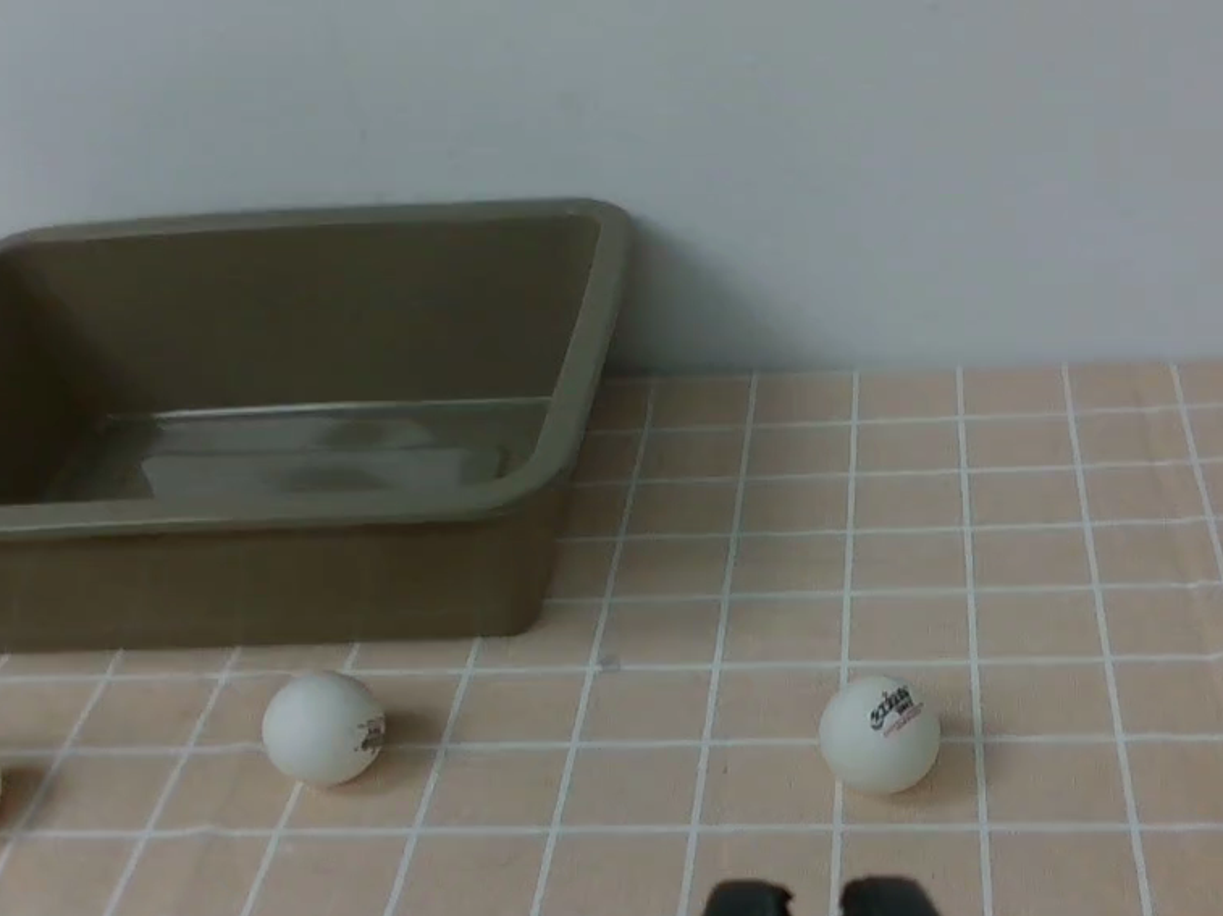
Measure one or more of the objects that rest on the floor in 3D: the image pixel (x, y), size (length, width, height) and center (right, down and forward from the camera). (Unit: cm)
white ball: [876, 734]; [3.6, 2.4, 3.9]; [8.8, 9.6, 46.6] cm
white ball: [322, 729]; [3.7, 2.8, 3.7]; [-9.7, 9.9, 51.4] cm

